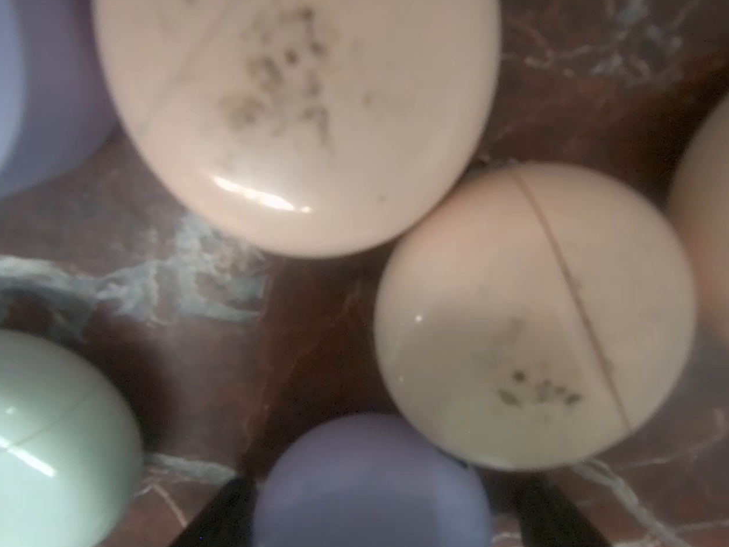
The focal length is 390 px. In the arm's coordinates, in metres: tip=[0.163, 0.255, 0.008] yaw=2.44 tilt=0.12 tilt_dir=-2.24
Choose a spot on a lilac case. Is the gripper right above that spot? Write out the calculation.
Lilac case: at (372, 530)
Spot straight below the gripper: (388, 498)
Gap right in the picture ≈ -0.003 m
Gap up in the picture ≈ 0.012 m (as if seen from straight overhead; perspective puts the point's pixel below the landing spot)
Picture right, in the arm's axes = (cos(yaw), sin(yaw)) = (cos(2.44), sin(2.44)) = (-0.764, 0.645)
Picture up, in the arm's axes = (-sin(yaw), cos(yaw)) = (-0.645, -0.764)
Move = gap right × picture right + gap up × picture up = -0.003 × (-0.764, 0.645) + 0.012 × (-0.645, -0.764) = (-0.005, -0.011) m
Goal = tip + move = (0.163, 0.255) + (-0.005, -0.011) = (0.158, 0.244) m
Length of the move = √((-0.005)² + (-0.011)²) = 0.012 m
Lined up (within 0.02 m)? 0.012 < 0.02, so yes
